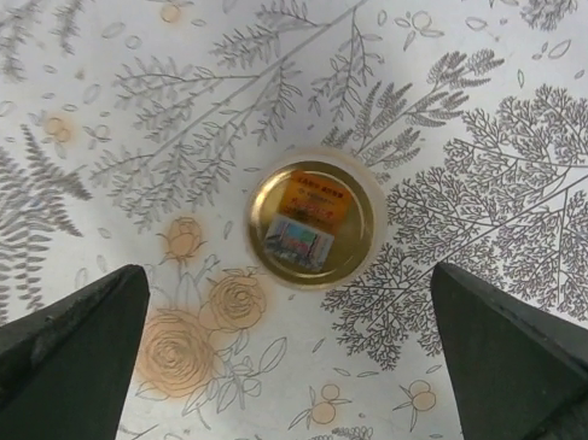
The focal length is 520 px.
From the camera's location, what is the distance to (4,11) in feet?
0.820

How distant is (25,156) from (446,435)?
242 millimetres

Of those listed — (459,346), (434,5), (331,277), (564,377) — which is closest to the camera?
(564,377)

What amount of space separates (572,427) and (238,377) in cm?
19.3

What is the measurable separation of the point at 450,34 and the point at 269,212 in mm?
142

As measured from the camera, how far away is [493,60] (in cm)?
23.4

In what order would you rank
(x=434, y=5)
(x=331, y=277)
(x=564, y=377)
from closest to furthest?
(x=564, y=377)
(x=331, y=277)
(x=434, y=5)

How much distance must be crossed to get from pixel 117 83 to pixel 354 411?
19.3 centimetres

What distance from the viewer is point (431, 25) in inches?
9.25

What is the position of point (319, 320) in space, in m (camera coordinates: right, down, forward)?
(0.012, 0.047, 0.247)

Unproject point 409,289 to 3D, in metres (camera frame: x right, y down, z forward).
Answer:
(0.054, 0.032, 0.243)

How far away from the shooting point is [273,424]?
0.826ft

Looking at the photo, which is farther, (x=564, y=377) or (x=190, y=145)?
(x=190, y=145)

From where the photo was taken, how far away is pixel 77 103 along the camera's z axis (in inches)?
9.83

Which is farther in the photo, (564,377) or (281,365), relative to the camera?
(281,365)

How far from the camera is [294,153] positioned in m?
0.243

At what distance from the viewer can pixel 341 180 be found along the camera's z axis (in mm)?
147

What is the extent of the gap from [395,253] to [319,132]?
0.066m

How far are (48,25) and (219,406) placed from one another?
0.202m

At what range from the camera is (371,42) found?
0.237 metres

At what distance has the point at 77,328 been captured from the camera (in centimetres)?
10.4

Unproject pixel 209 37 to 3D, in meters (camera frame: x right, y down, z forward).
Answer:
(-0.040, -0.085, 0.243)

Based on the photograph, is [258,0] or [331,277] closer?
[331,277]
